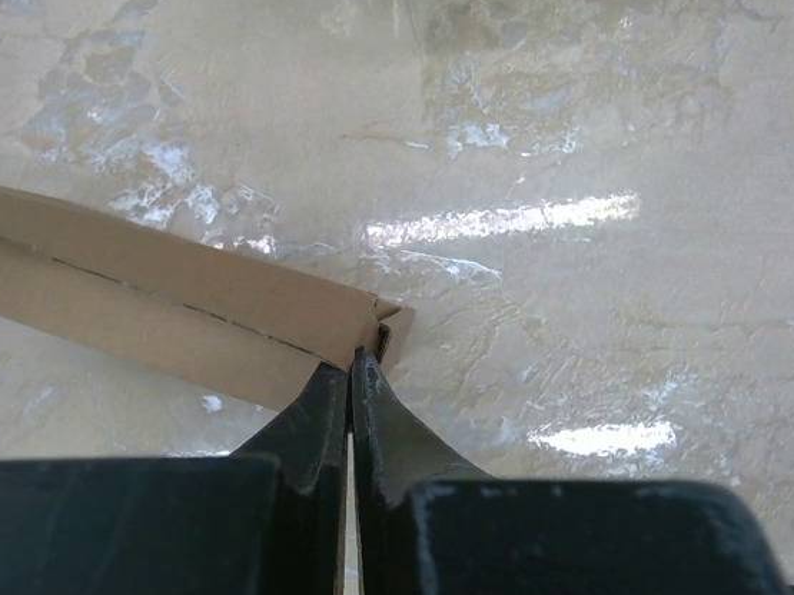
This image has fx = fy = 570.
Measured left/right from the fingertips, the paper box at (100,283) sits 7.4 centimeters left.
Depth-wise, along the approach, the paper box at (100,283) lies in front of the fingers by 2.8 centimeters.
